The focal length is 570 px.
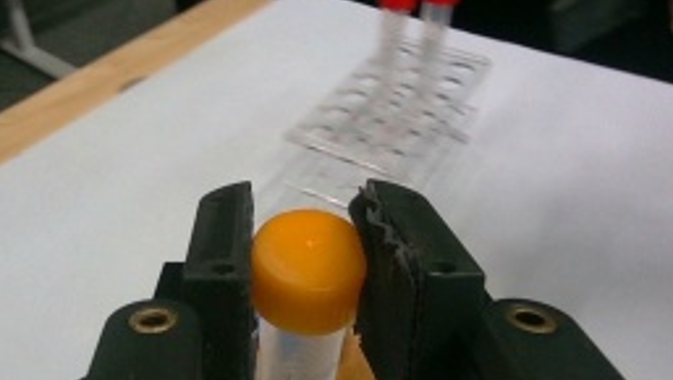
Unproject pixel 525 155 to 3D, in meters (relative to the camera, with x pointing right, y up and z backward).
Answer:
(0.143, 0.026, -0.467)

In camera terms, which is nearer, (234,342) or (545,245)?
(234,342)

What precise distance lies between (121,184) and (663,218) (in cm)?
38.4

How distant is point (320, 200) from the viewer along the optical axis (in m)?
0.409

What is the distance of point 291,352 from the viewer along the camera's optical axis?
93 millimetres

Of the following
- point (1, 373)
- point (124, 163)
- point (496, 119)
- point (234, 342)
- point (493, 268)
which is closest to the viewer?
point (234, 342)

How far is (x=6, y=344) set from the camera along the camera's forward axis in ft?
0.989

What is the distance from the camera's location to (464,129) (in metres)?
0.488

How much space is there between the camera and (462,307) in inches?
2.94

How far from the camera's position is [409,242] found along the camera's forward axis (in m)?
0.081

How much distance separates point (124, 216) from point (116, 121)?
12.2 cm

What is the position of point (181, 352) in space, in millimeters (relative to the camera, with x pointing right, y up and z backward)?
(-18, -18, -62)

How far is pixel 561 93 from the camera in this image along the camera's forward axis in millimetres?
540

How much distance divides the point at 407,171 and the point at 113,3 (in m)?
2.068

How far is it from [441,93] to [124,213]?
23.5 cm

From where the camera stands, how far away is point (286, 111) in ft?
1.631

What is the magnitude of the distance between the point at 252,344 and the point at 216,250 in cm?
1.5

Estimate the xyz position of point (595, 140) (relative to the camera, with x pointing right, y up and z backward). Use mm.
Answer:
(203, 39, -488)

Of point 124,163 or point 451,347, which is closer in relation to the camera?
point 451,347

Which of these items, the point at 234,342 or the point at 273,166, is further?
the point at 273,166

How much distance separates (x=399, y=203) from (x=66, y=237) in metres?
0.337

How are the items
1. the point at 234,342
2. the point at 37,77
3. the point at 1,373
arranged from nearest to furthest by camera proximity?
the point at 234,342
the point at 1,373
the point at 37,77

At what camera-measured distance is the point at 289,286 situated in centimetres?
8.2
